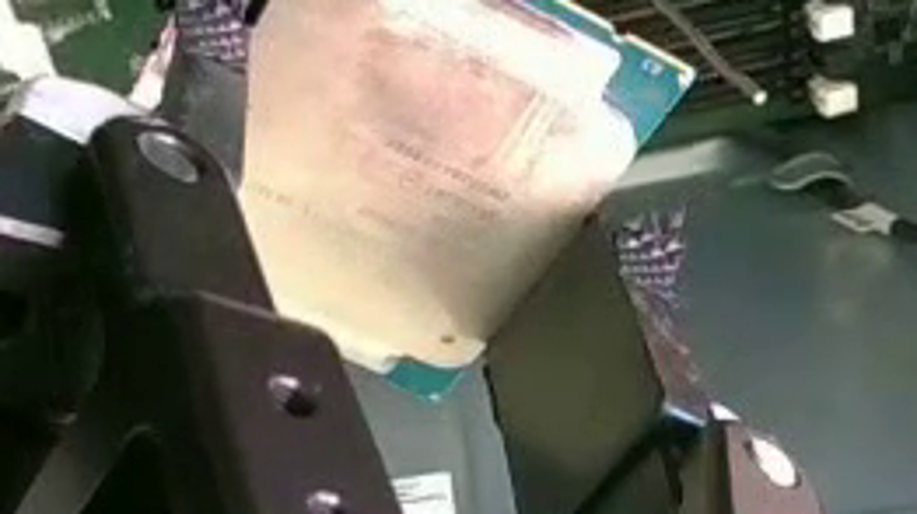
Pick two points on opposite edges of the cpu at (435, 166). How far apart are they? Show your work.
True size ≈ 3.8 cm
Edge pixels: (246, 66), (564, 235)
Size in pixels = √((564 - 246)² + (235 - 66)²) = 360 px
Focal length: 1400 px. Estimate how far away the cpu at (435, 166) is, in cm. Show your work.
Distance = focal length · true size / size in pixels = 1400 · 3.8 / 360 = 14.8 cm
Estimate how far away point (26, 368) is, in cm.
11.2
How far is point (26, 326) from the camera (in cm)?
11.0
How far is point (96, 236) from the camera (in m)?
0.106
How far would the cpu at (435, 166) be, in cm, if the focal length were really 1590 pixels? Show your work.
Distance = focal length · true size / size in pixels = 1590 · 3.8 / 360 = 16.8 cm
